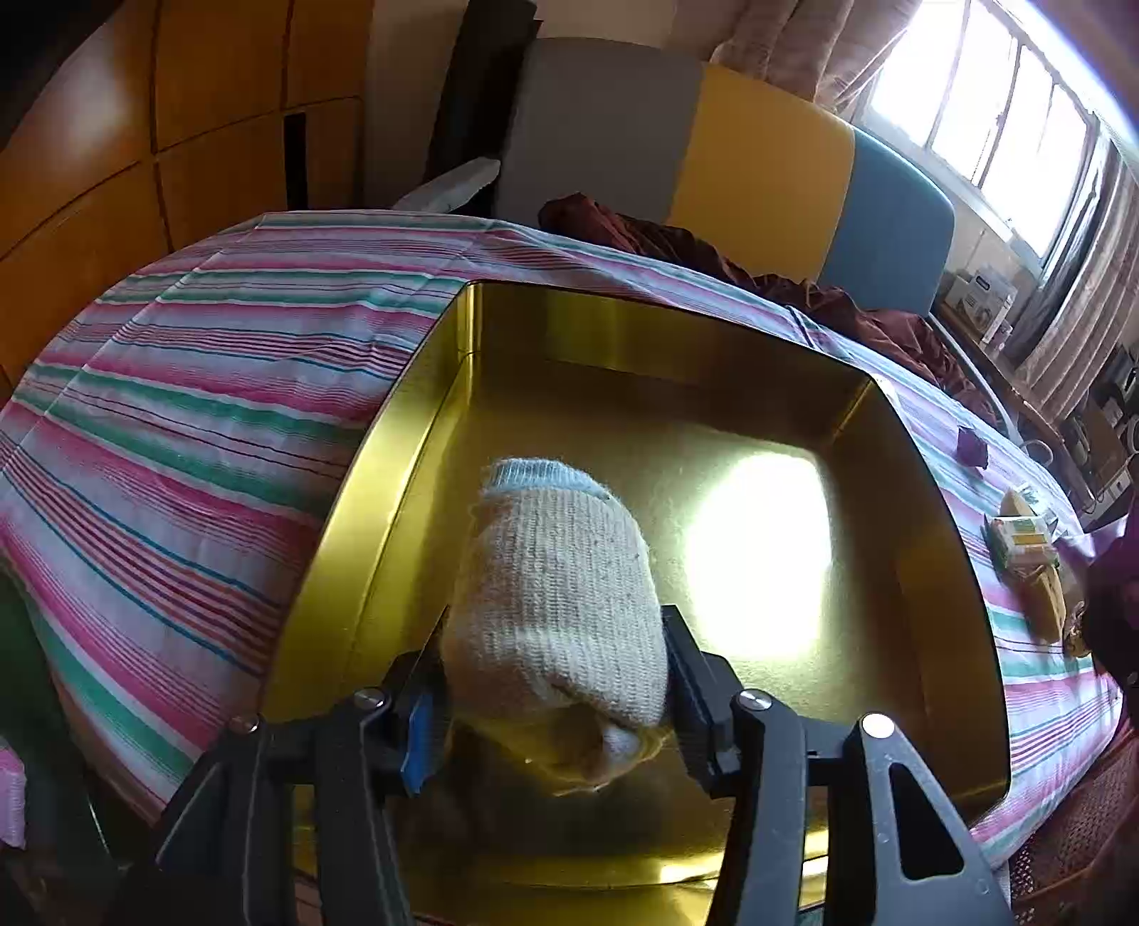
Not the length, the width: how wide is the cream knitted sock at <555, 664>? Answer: around 4.7cm
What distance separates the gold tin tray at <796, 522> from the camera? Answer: around 21.7cm
